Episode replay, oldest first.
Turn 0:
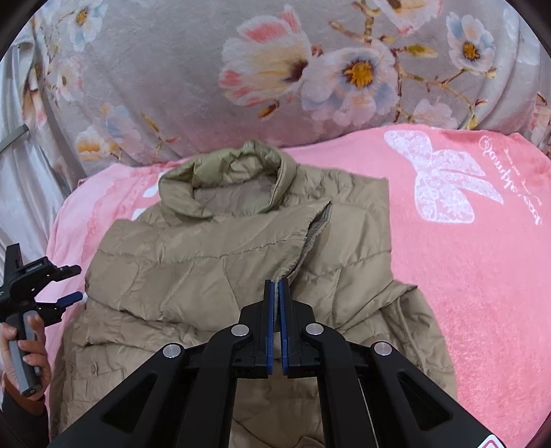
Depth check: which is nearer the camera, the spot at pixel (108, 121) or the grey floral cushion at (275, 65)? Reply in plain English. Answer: Of the two, the spot at pixel (108, 121) and the grey floral cushion at (275, 65), the one nearest the camera is the grey floral cushion at (275, 65).
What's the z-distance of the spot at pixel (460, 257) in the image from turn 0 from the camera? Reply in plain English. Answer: The range from the camera to the spot at pixel (460, 257) in the image from turn 0 is 7.6 inches.
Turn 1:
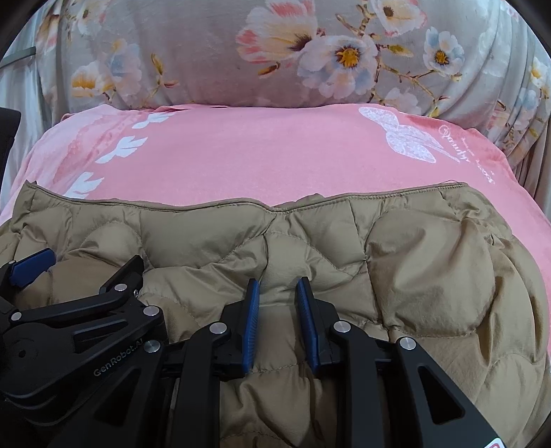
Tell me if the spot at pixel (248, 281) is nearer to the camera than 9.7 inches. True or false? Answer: True
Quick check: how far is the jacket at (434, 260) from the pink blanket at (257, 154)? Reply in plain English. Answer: Between the jacket at (434, 260) and the pink blanket at (257, 154), the distance is 10.2 inches.
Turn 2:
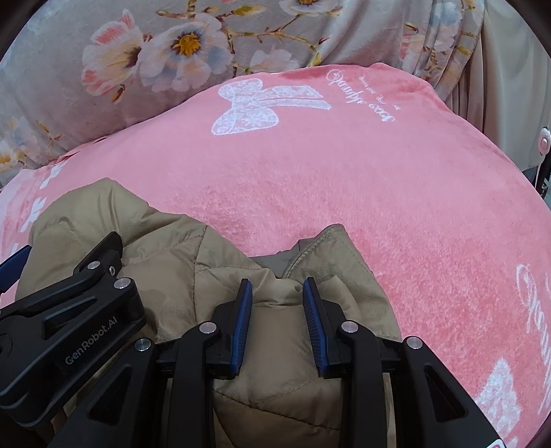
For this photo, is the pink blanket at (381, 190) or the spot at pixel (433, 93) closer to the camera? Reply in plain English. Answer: Of the pink blanket at (381, 190) and the spot at pixel (433, 93), the shallower in depth is the pink blanket at (381, 190).
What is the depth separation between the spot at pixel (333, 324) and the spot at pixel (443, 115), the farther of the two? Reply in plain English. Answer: Along the viewing axis, the spot at pixel (443, 115) lies beyond the spot at pixel (333, 324) by 10.2 inches.
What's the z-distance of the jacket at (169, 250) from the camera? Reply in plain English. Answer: The depth of the jacket at (169, 250) is 4.5 inches.
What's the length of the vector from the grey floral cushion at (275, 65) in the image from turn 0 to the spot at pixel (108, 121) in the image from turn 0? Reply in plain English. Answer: The grey floral cushion at (275, 65) in the image from turn 0 and the spot at pixel (108, 121) in the image from turn 0 sit about 17.9 inches from each other.
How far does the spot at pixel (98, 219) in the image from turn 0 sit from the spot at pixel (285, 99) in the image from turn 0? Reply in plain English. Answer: Going straight from the spot at pixel (285, 99) in the image from turn 0 to the spot at pixel (98, 219) in the image from turn 0 covers 19.9 inches.
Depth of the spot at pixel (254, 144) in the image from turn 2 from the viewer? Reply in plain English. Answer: The camera's distance to the spot at pixel (254, 144) in the image from turn 2 comes out to 10.2 inches.
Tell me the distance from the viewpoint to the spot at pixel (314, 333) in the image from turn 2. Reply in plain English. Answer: The depth of the spot at pixel (314, 333) in the image from turn 2 is 3.1 inches.
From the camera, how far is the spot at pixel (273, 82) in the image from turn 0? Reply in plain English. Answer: The z-distance from the camera to the spot at pixel (273, 82) in the image from turn 0 is 13.4 inches.
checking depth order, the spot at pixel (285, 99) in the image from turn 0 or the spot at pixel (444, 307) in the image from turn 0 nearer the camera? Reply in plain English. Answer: When the spot at pixel (285, 99) in the image from turn 0 and the spot at pixel (444, 307) in the image from turn 0 are compared by distance to the camera, the closer is the spot at pixel (444, 307) in the image from turn 0.
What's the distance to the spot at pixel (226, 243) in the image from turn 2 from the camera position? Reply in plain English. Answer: The z-distance from the camera to the spot at pixel (226, 243) in the image from turn 2 is 5.2 inches.
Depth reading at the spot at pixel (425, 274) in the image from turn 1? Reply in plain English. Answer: The range from the camera to the spot at pixel (425, 274) in the image from turn 1 is 3.5 inches.
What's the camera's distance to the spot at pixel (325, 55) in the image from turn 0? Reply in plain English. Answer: In camera coordinates, the spot at pixel (325, 55) in the image from turn 0 has a depth of 11.6 inches.
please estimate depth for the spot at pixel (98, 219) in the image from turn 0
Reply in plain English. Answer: The camera's distance to the spot at pixel (98, 219) in the image from turn 0 comes out to 16.0 inches.
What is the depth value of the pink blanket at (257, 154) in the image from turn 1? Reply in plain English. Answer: The camera sees the pink blanket at (257, 154) in the image from turn 1 at a depth of 11.7 inches.
